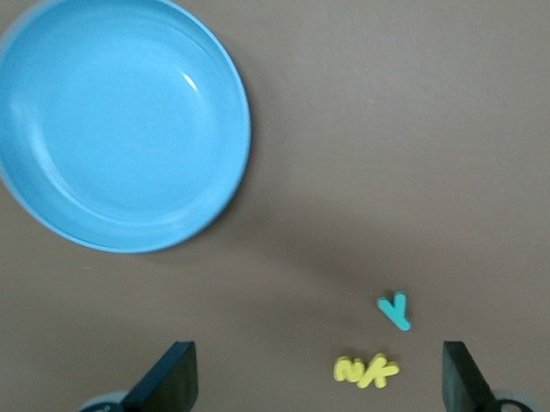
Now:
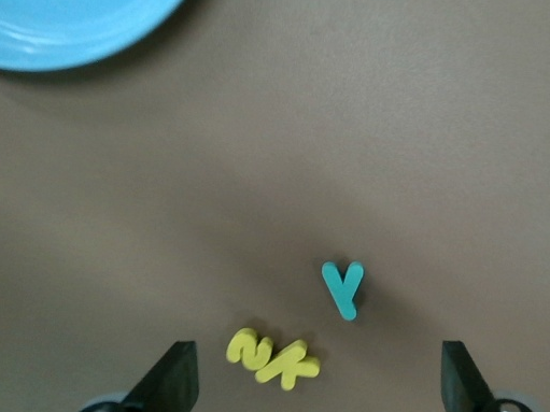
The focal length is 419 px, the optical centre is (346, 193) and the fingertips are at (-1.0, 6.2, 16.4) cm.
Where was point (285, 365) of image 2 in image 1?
[375, 372]
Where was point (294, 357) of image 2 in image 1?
[379, 365]
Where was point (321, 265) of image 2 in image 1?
[376, 300]
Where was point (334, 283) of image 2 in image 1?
[388, 310]
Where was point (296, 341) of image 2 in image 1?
[377, 354]
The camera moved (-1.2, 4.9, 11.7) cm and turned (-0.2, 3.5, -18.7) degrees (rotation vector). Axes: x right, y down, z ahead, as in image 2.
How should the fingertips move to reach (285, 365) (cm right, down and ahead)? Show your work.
Same point in image 1: (375, 372)
Lens distortion: small
Corrected for the turn = (375, 372) rotated by (0.2, -3.5, 18.7) degrees = (291, 366)
Disparity in x = 291 - 285 = 6 px, too small to triangulate
Depth ~ 24.2 cm
Right of the camera = (x - centre x) * depth / focal length = (285 - 346) * 24.2 / 419 = -3.5 cm
Down from the camera = (y - centre y) * depth / focal length = (365 - 193) * 24.2 / 419 = 9.9 cm
From the fingertips = (right, down, depth) - fingertips = (-3.5, 9.9, 24.2) - (-1.0, 6.2, 16.4) = (-2.5, 3.7, 7.8) cm
Would closing now pinch that exact spot? no
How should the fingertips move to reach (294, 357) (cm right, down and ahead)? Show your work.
Same point in image 1: (379, 365)
Lens distortion: small
Corrected for the turn = (379, 365) rotated by (0.2, -3.5, 18.7) degrees = (297, 361)
Disparity in y = 361 - 357 = 4 px, too small to triangulate
Depth ~ 24.1 cm
Right of the camera = (x - centre x) * depth / focal length = (294 - 346) * 24.1 / 419 = -3.0 cm
Down from the camera = (y - centre y) * depth / focal length = (357 - 193) * 24.1 / 419 = 9.4 cm
From the fingertips = (right, down, depth) - fingertips = (-3.0, 9.4, 24.1) - (-1.0, 6.2, 16.4) = (-2.0, 3.2, 7.7) cm
Would closing now pinch that exact spot? no
